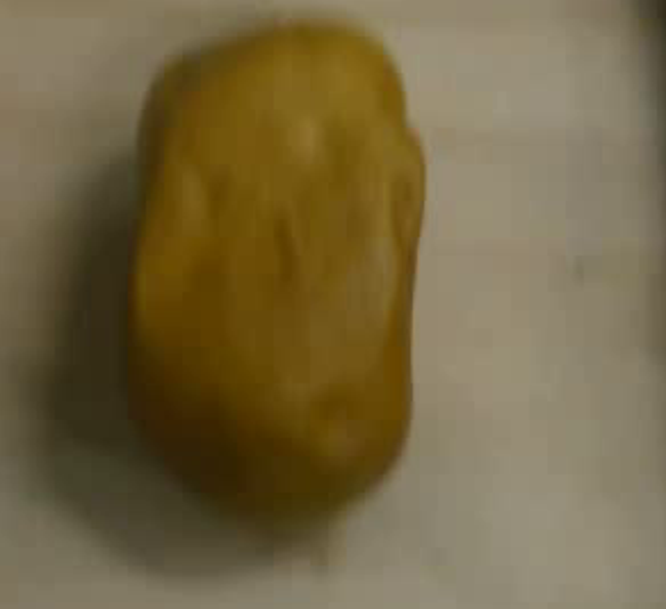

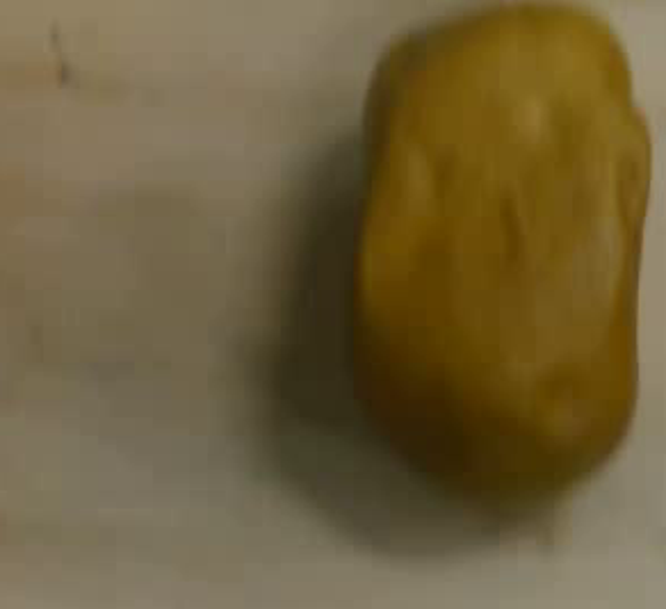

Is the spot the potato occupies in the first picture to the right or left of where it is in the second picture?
left
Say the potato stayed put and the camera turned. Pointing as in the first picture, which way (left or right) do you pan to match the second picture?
left
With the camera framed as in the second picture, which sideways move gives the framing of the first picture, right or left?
right
